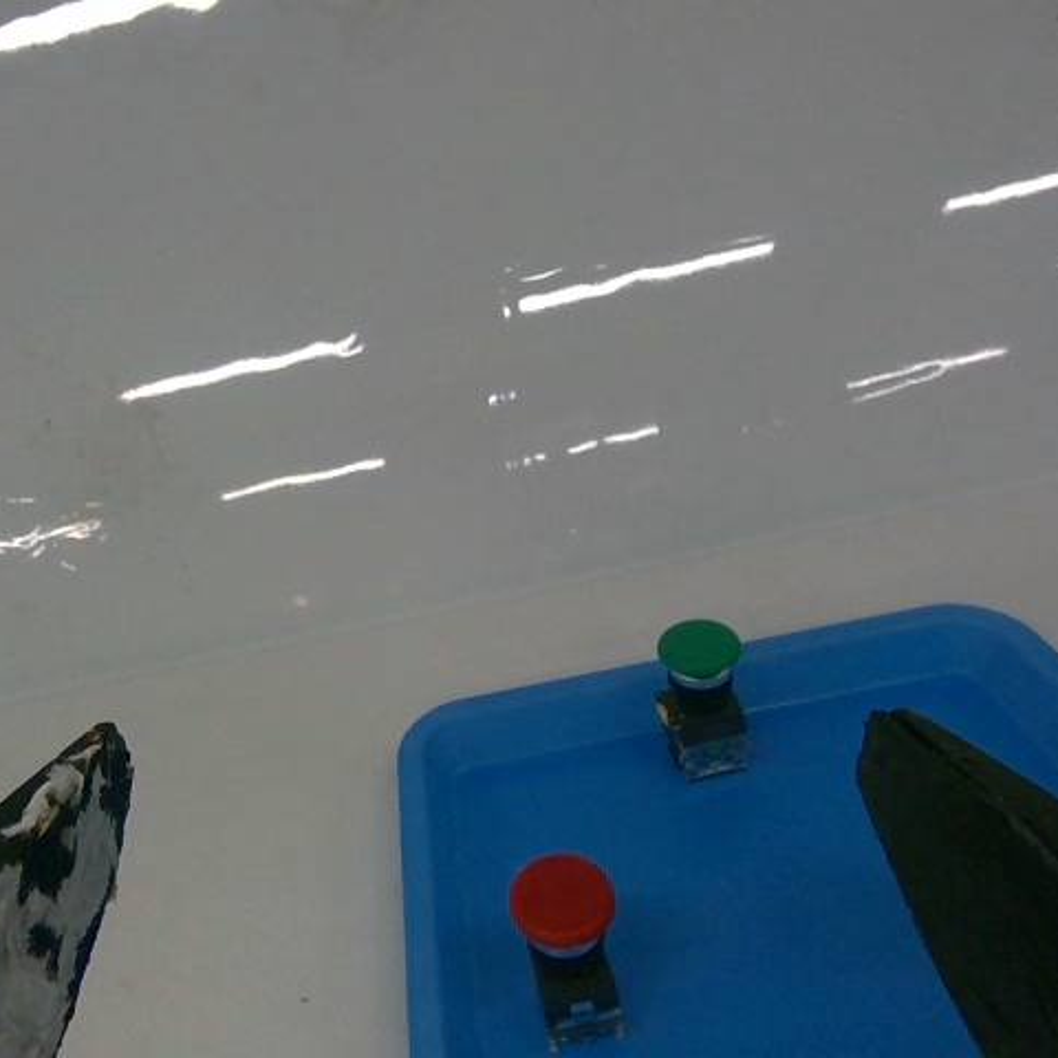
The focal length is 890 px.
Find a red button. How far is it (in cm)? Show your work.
Pixel: (563, 893)
Opposite edges: (510, 901), (613, 901)
Size in the image = 613 - 510 = 103 px
Real size: about 3.7 cm
Distance = focal length * real size / size in the image = 890 * 3.7 / 103 = 32.0 cm
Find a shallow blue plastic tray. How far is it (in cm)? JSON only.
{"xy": [763, 937], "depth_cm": 36.4}
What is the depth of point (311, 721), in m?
0.555
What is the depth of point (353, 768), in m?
0.508
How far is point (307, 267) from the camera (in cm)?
60.7
